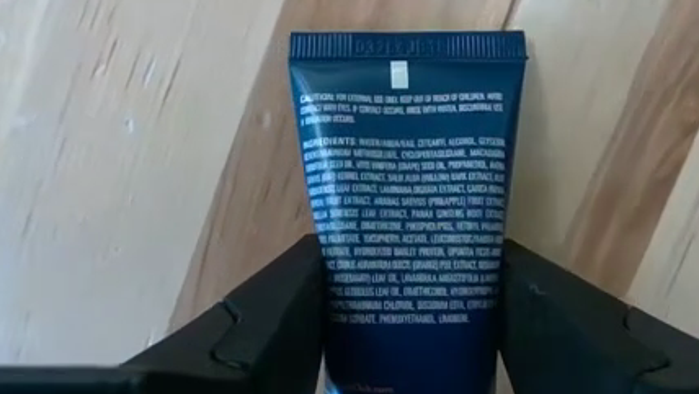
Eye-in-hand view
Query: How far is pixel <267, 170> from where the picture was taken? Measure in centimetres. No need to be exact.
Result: around 11 centimetres
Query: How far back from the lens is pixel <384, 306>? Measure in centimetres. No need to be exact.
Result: around 9 centimetres
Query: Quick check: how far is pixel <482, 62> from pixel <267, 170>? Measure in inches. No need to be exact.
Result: around 2 inches
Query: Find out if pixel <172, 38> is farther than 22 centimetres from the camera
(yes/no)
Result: no
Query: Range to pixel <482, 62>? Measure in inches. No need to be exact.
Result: around 4 inches
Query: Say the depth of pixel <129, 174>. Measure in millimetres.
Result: around 107 millimetres
